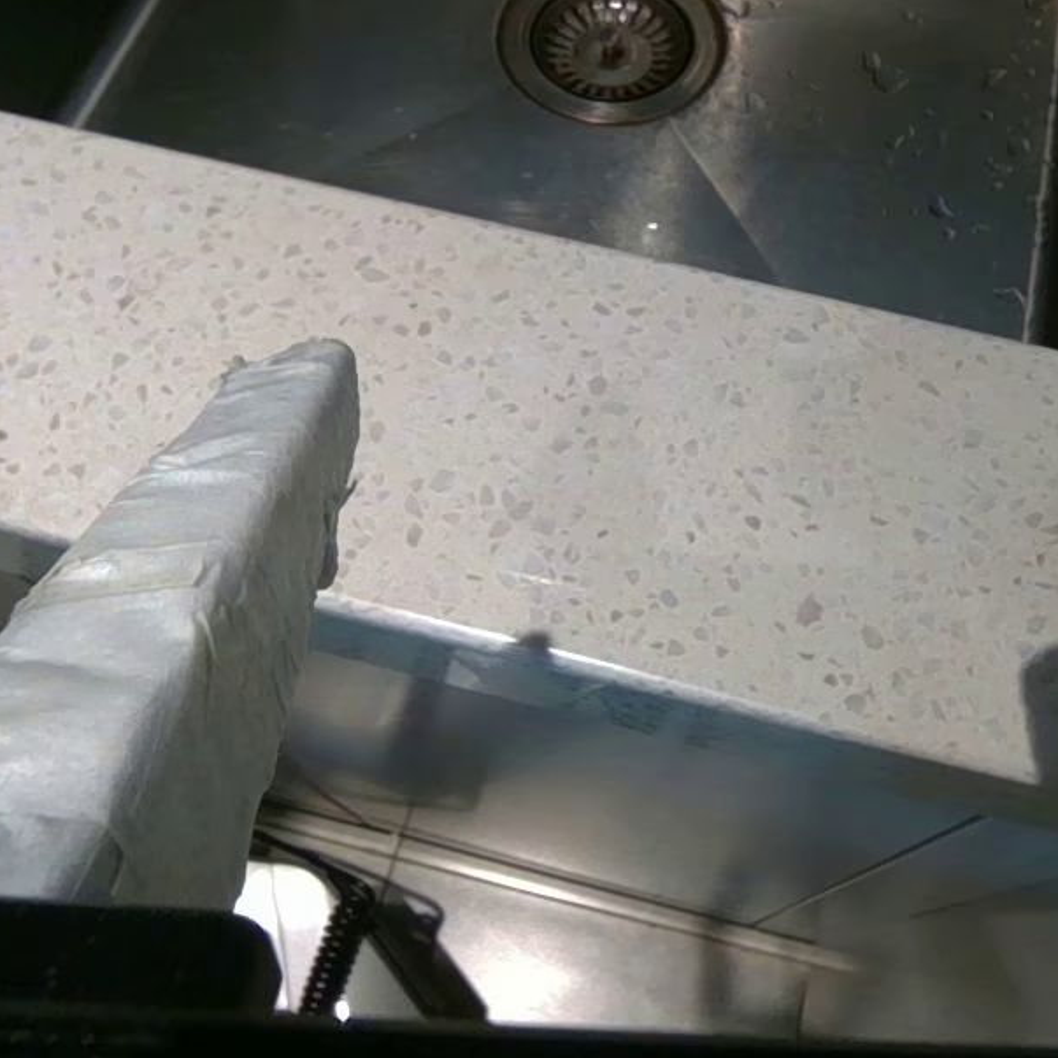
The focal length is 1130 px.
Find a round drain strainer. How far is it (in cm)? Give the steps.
Pixel: (613, 39)
Endpoints: (499, 39), (722, 39)
Size in pixels = 722 - 499 = 223 px
Physical size ≈ 11.5 cm
Depth = focal length × physical size / size in pixels = 1130 × 11.5 / 223 = 58.3 cm
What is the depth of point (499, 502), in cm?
23.1
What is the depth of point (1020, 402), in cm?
24.7
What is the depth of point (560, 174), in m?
0.540
